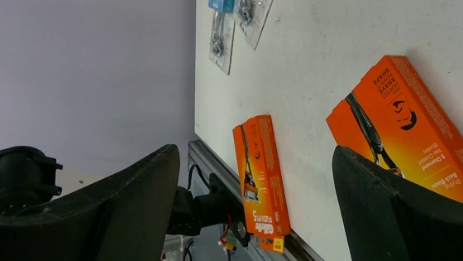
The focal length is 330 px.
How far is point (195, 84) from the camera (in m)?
0.84
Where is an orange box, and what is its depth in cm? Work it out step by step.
Position in the image: (259, 166)
Endpoints: (251, 118), (272, 249)
Apparent size = √((272 − 251)² + (249 − 118)²) = 133 px
True size ≈ 19.6 cm
Depth = focal length × true size / apparent size = 330 × 19.6 / 133 = 48.6 cm
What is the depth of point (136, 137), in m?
0.84
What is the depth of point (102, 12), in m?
0.75
